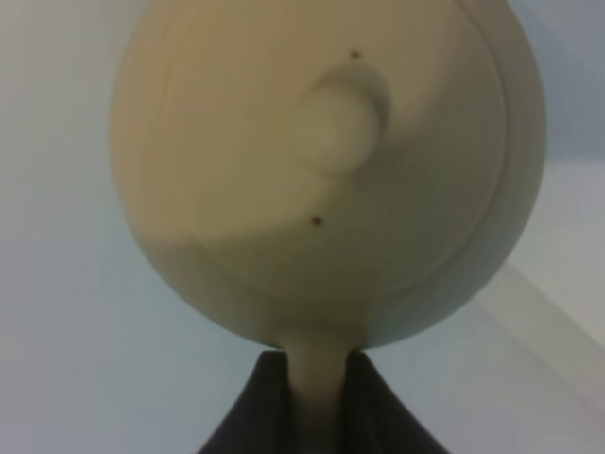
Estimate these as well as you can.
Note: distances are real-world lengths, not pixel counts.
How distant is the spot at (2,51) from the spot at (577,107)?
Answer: Roughly 25.1 cm in a straight line.
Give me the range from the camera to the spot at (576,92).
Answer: The spot at (576,92) sits about 22.8 cm away.
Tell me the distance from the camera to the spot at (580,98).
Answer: Close to 22.9 cm.
